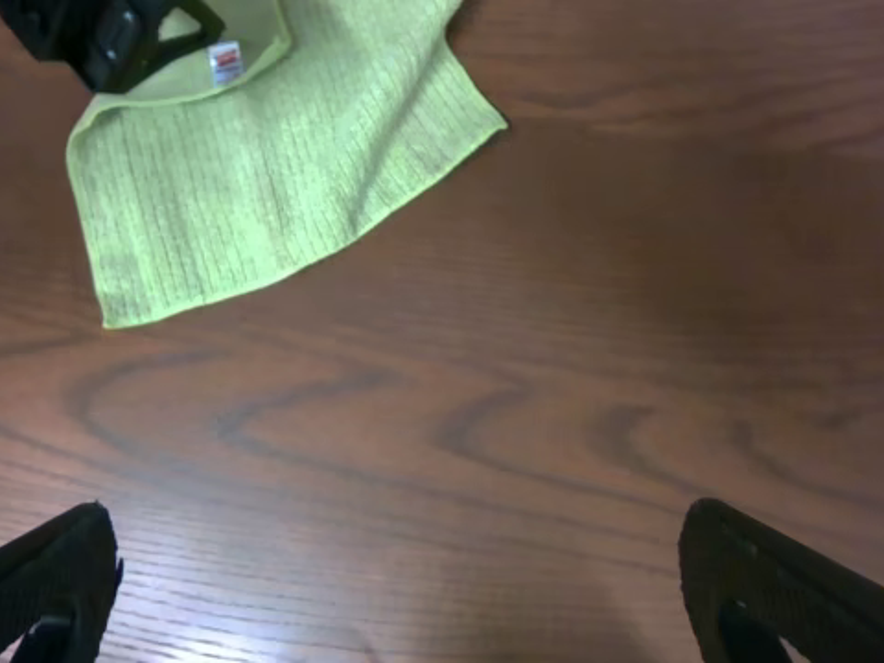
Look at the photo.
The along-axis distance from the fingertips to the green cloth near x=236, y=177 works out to 332 millimeters.
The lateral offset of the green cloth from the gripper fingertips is 104 millimeters left.
